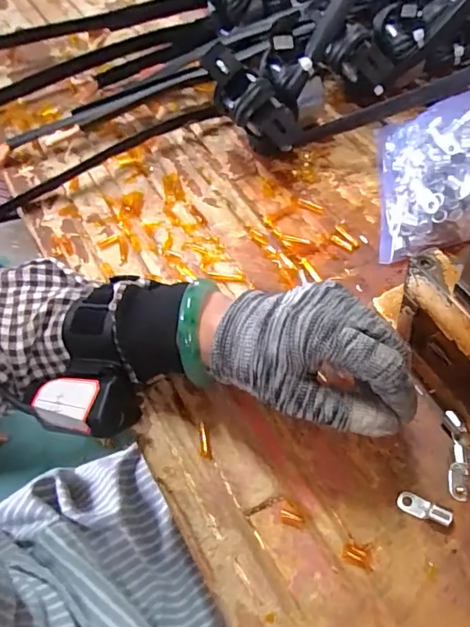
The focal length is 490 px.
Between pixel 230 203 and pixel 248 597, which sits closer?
pixel 248 597

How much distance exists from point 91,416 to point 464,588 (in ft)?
0.747

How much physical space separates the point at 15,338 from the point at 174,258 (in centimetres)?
14.6

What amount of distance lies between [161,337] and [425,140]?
275 mm

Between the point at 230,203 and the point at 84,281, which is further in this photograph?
the point at 230,203

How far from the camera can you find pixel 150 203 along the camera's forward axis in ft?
1.584

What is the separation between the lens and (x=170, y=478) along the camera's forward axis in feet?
0.998

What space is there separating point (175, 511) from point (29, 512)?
0.175m

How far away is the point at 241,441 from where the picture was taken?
1.028ft

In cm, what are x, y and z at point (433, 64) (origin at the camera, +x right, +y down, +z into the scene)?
(21.8, -27.0, 53.3)

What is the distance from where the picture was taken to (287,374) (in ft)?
0.822

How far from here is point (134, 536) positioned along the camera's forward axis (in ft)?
1.279

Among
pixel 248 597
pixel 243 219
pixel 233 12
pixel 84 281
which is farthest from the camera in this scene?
pixel 233 12

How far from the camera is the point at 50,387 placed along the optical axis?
31.5cm

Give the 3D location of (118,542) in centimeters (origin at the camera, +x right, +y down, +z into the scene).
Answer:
(-9.2, 18.5, 39.7)

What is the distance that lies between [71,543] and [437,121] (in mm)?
458

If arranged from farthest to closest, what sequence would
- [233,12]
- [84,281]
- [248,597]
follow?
1. [233,12]
2. [84,281]
3. [248,597]

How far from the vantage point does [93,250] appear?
450 mm

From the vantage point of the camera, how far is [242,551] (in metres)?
0.270

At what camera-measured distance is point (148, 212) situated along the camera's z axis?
1.551 ft

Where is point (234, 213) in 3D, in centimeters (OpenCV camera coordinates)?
(0.2, -8.9, 46.3)

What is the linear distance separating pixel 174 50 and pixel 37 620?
0.581 metres

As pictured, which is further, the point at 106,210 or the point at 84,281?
the point at 106,210
